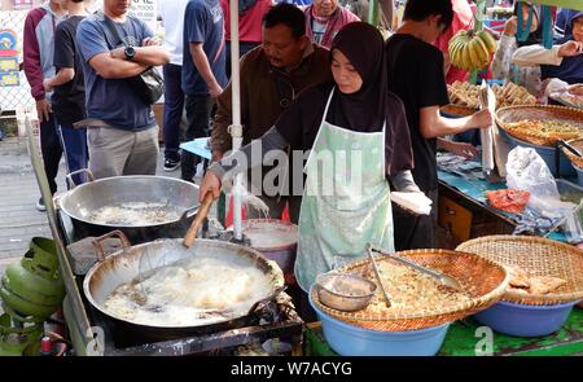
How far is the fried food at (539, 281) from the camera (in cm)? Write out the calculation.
Endpoints: (505, 267), (564, 283)
True span ≈ 23.3 cm
Span in pixels = √((564 − 505)² + (283 − 267)²) = 61 px
Focal length ≈ 600 px
Depth = focal length × true span / span in pixels = 600 × 23.3 / 61 = 229.2 cm
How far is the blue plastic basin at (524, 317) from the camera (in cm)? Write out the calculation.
Endpoints: (474, 317), (567, 318)
True span ≈ 34.2 cm
Span in pixels = √((567 − 474)² + (318 − 317)²) = 93 px
Depth = focal length × true span / span in pixels = 600 × 34.2 / 93 = 220.6 cm
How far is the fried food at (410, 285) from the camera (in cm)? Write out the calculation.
Endpoints: (380, 275), (470, 299)
True span ≈ 32.4 cm
Span in pixels = √((470 − 380)² + (299 − 275)²) = 93 px
Depth = focal length × true span / span in pixels = 600 × 32.4 / 93 = 209.0 cm
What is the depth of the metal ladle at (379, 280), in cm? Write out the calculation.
Endpoints: (370, 244), (387, 307)
True span ≈ 21.8 cm
Span in pixels = √((387 − 370)² + (307 − 244)²) = 65 px
Depth = focal length × true span / span in pixels = 600 × 21.8 / 65 = 201.2 cm
